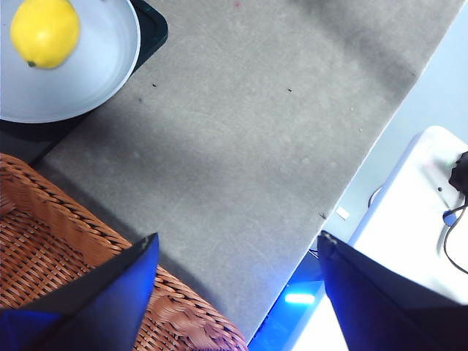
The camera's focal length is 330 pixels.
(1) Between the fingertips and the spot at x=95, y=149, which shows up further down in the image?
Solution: In the image, the fingertips appear further down.
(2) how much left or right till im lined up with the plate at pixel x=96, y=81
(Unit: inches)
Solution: From here, 6.3 inches to the left.
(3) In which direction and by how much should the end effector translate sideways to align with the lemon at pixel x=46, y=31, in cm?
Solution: Maybe 19.0 centimeters to the left.
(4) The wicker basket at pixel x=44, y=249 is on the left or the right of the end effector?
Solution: Left.
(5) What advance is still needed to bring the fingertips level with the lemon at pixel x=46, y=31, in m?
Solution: 0.242 meters ahead.
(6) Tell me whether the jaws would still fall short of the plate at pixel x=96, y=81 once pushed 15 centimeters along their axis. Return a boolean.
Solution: True
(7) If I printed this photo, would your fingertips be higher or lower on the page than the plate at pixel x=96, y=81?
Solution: In the photo, the fingertips appear lower than the plate at pixel x=96, y=81.
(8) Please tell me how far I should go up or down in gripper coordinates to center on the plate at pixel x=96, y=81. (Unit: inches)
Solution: The gripper should go 1.6 inches up.
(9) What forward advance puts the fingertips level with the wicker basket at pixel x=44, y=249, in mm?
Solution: 158 millimeters or so.
